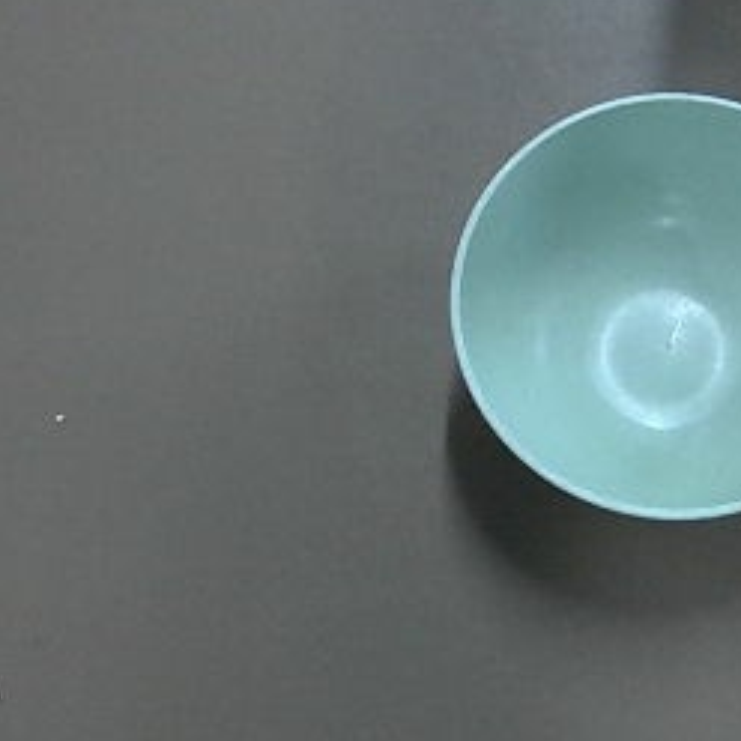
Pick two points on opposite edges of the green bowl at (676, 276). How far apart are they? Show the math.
Physical span ≈ 13.3 cm
Opposite edges: (676, 94), (676, 518)
Span in pixels = 518 - 94 = 424 px
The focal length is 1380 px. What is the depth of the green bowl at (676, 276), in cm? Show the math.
Depth = focal length * physical span / span in pixels = 1380 * 13.3 / 424 = 43.3 cm
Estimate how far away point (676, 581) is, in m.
0.450
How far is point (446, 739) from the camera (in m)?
0.438
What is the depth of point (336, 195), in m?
0.488
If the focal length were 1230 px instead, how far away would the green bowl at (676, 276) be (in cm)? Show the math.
Depth = focal length * physical span / span in pixels = 1230 * 13.3 / 424 = 38.6 cm
